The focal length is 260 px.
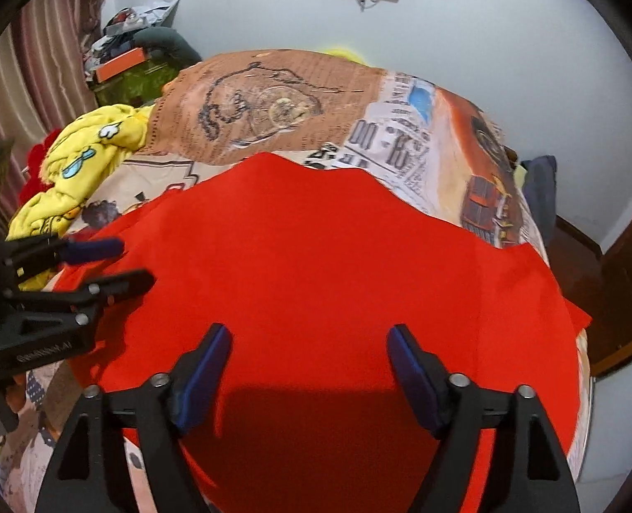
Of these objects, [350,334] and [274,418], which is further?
[350,334]

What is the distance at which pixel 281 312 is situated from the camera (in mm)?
134

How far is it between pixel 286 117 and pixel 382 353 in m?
0.42

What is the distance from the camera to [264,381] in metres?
0.11

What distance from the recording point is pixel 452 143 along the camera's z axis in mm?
344

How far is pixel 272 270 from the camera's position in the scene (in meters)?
0.15

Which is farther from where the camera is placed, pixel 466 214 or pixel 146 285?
pixel 466 214

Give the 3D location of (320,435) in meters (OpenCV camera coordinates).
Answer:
(0.003, 0.077, 0.091)

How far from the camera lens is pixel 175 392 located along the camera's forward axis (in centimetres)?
6.2

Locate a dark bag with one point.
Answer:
(541,188)

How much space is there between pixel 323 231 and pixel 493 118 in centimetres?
131.8

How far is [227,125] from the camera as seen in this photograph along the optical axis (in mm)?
388

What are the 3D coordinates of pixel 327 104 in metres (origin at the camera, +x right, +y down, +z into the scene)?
(0.024, -0.278, 0.409)

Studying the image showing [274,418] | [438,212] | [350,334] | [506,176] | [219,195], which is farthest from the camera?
[506,176]

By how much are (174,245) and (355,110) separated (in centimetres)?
33.9

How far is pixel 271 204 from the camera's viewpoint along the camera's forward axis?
18.5 centimetres

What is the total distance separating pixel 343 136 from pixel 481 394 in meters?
0.31

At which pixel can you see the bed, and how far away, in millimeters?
(402, 114), 328 millimeters

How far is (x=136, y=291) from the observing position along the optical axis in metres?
0.13
